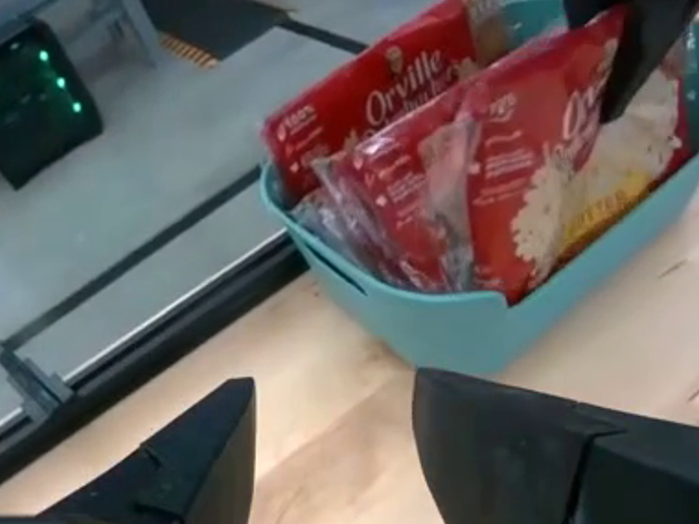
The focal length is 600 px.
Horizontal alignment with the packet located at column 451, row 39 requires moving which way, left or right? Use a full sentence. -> To bring the tool in line with the packet located at column 451, row 39, nudge it right.
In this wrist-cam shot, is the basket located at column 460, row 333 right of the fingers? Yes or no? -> Yes.
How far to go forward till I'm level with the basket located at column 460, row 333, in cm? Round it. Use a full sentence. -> Along the gripper's pointing direction, the basket located at column 460, row 333 lies ahead of the fingertips by 12 cm.
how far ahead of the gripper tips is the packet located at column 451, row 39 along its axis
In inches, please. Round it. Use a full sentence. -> The remaining forward travel before the fingers are even with the packet located at column 451, row 39 is 9 in.
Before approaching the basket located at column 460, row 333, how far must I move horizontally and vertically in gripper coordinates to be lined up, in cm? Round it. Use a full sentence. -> The in-plane displacement from the gripper axis to the basket located at column 460, row 333 amounts to 6 cm to the right and 4 cm down.
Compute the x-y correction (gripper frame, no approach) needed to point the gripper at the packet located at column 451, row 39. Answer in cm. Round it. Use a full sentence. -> The alignment correction needed for the packet located at column 451, row 39 in the gripper frame is 8 cm to the right and 8 cm up.
